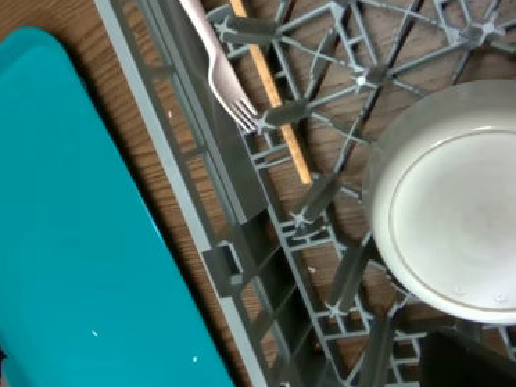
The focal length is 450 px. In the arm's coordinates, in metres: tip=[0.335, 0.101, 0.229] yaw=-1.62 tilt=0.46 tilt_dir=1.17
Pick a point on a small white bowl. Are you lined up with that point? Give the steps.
Small white bowl: at (498, 199)
Going straight down, the gripper lands at: (359, 152)
Offset right in the picture ≈ 0.069 m
Offset up in the picture ≈ 0.003 m
Picture right, in the arm's axes = (cos(yaw), sin(yaw)) = (cos(-1.62), sin(-1.62)) = (-0.049, -0.999)
Picture up, in the arm's axes = (-sin(yaw), cos(yaw)) = (0.999, -0.049)
Move = offset right × picture right + offset up × picture up = 0.069 × (-0.049, -0.999) + 0.003 × (0.999, -0.049) = (0.000, -0.069) m
New position = tip + move = (0.335, 0.101) + (0.000, -0.069) = (0.335, 0.032) m
Length of the move = √(0.000² + (-0.069)²) = 0.069 m
Lined up (within 0.02 m)? 0.069 ≥ 0.02, so no
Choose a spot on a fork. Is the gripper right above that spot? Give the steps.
Fork: at (228, 89)
Going straight down, the gripper lands at: (359, 152)
Offset right in the picture ≈ -0.086 m
Offset up in the picture ≈ 0.040 m
Picture right, in the arm's axes = (cos(yaw), sin(yaw)) = (cos(-1.62), sin(-1.62)) = (-0.049, -0.999)
Picture up, in the arm's axes = (-sin(yaw), cos(yaw)) = (0.999, -0.049)
Move = offset right × picture right + offset up × picture up = -0.086 × (-0.049, -0.999) + 0.040 × (0.999, -0.049) = (0.044, 0.084) m
New position = tip + move = (0.335, 0.101) + (0.044, 0.084) = (0.379, 0.185) m
Length of the move = √(0.044² + 0.084²) = 0.095 m
Lined up (within 0.02 m)? 0.095 ≥ 0.02, so no
